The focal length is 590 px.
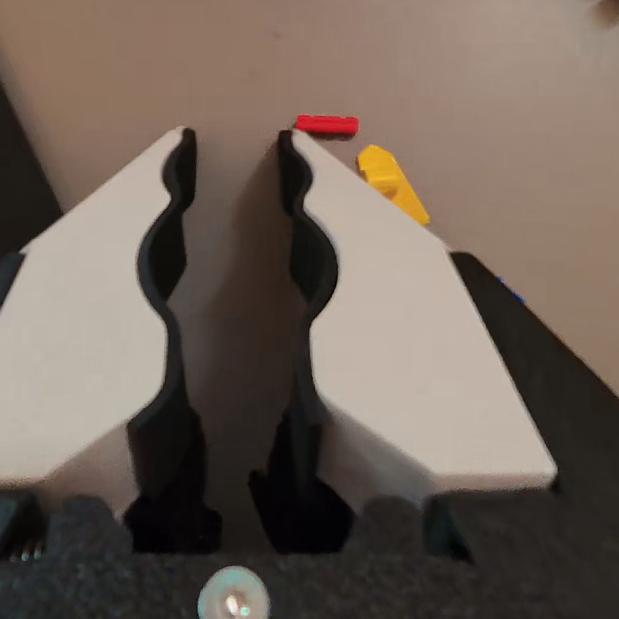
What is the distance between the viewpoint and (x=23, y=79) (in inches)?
5.68

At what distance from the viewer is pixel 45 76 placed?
0.474 feet

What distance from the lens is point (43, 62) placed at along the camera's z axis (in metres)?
0.14

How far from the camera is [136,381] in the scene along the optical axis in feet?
0.24

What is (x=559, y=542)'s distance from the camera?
6.6 centimetres

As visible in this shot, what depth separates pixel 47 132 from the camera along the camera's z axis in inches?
5.75

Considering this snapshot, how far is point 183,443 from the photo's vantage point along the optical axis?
0.277 ft

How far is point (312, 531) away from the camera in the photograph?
6.18 inches
